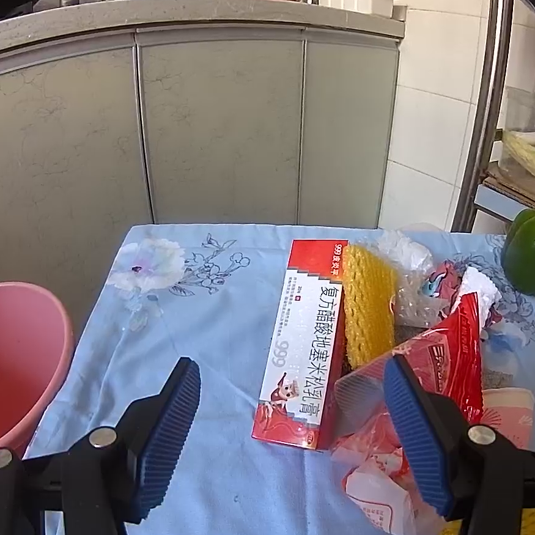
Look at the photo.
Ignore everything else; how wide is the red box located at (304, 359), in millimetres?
45
